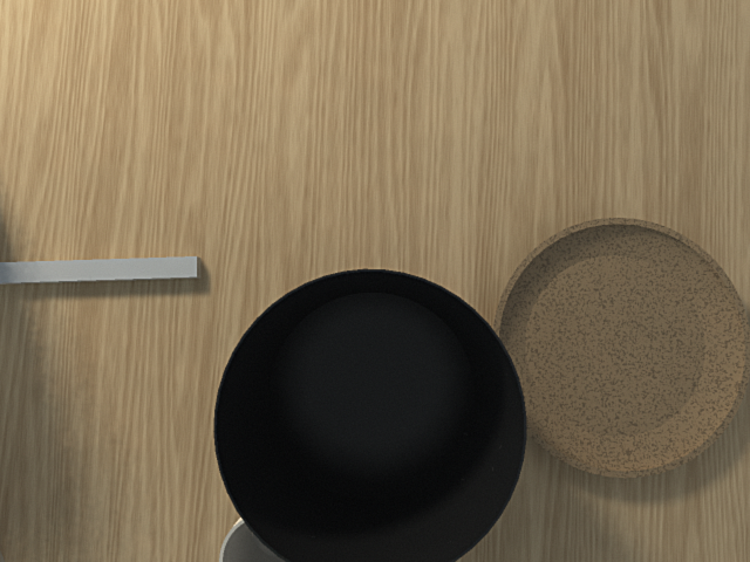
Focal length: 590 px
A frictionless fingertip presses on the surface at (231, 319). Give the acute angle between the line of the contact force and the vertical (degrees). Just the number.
0
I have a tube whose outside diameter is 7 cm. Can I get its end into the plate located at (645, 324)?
Yes
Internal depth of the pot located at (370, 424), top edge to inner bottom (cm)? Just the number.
12
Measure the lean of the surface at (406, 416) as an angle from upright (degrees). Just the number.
90
